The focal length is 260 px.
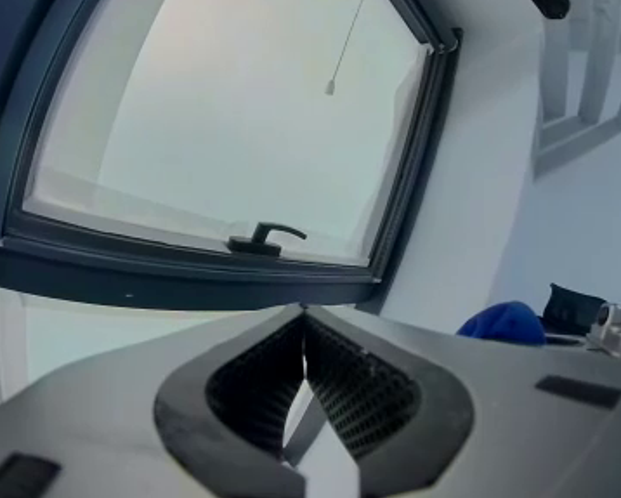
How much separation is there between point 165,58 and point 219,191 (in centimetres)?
24.0

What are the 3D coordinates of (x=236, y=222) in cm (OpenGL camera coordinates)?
(-14.0, 4.6, -48.8)

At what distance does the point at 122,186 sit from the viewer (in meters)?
0.334

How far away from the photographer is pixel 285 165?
19.81 inches

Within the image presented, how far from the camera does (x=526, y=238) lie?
54.3cm

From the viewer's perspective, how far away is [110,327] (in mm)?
388

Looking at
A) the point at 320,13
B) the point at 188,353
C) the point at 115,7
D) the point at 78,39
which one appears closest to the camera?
the point at 188,353

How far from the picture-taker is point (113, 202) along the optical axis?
335 millimetres

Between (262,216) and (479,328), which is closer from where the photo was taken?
(479,328)

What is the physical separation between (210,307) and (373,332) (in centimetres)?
40.8

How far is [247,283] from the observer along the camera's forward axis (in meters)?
0.473

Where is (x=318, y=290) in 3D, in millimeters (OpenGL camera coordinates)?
(18, -95, -614)

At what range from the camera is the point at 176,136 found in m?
0.352

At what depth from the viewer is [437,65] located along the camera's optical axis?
628mm

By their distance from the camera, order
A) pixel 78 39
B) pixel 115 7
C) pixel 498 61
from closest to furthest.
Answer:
pixel 78 39
pixel 115 7
pixel 498 61

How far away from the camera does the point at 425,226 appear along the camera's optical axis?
0.715m

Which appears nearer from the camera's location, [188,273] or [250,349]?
[250,349]

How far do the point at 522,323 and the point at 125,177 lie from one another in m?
0.499

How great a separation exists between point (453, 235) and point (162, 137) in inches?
27.61

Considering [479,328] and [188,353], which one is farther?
[479,328]

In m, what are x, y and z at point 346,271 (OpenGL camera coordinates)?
(0.090, -0.058, -0.680)

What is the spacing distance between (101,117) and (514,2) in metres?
1.007

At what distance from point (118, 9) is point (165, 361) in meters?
0.435
